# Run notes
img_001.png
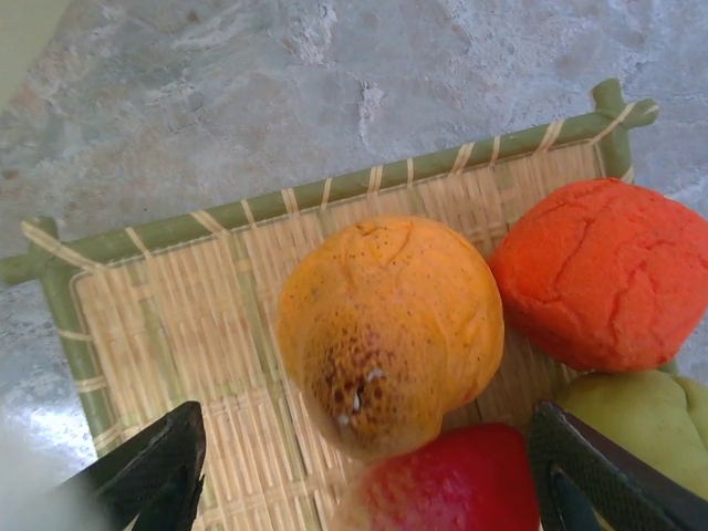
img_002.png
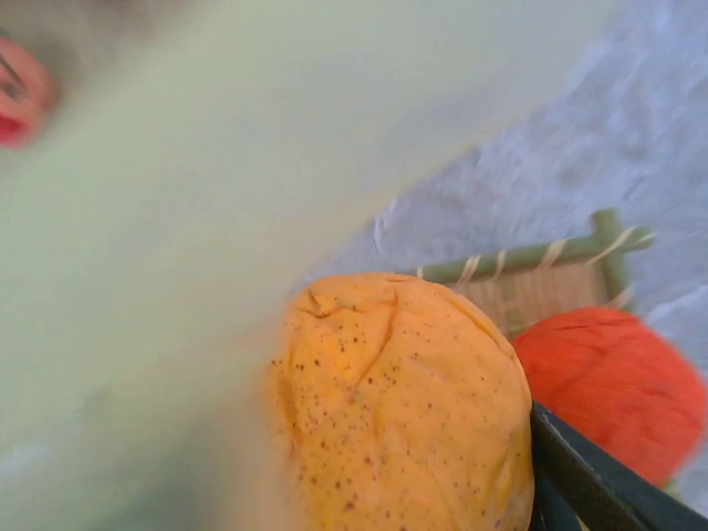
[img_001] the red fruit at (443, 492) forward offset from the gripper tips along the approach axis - 12 mm.
